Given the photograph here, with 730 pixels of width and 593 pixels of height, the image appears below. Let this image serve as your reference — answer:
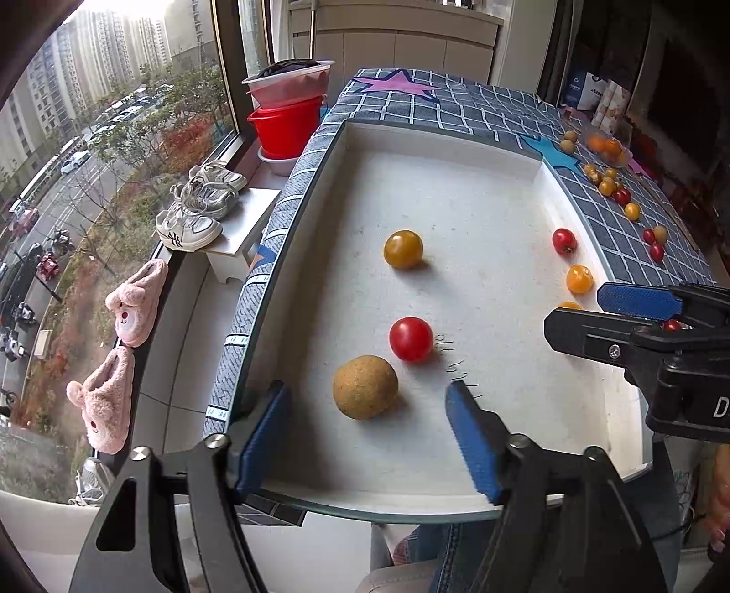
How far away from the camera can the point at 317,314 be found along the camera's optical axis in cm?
15.0

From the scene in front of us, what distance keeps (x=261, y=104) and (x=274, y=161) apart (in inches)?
10.89

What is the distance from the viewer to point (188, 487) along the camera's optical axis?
51 mm

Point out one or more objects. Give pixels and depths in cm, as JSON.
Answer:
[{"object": "white tray", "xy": [438, 137], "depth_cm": 22.9}, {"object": "red tomato", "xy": [411, 339], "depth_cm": 12.4}]

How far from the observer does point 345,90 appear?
397 mm

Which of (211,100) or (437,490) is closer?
(437,490)

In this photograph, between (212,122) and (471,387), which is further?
(212,122)

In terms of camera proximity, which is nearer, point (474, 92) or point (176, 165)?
point (474, 92)

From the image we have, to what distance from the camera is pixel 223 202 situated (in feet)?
2.244

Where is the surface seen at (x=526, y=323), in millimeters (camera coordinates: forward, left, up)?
(152, -96, -7)

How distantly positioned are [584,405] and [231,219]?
85.2cm

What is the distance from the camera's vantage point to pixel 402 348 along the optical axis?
0.408 ft

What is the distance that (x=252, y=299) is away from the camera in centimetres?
11.9

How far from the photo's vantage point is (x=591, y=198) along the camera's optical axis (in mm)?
251

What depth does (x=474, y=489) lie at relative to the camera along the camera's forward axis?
0.105m

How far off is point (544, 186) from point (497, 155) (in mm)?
57

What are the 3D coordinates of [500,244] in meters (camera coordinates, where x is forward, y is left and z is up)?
(0.186, -0.097, 0.049)

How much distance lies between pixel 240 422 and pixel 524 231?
0.228m
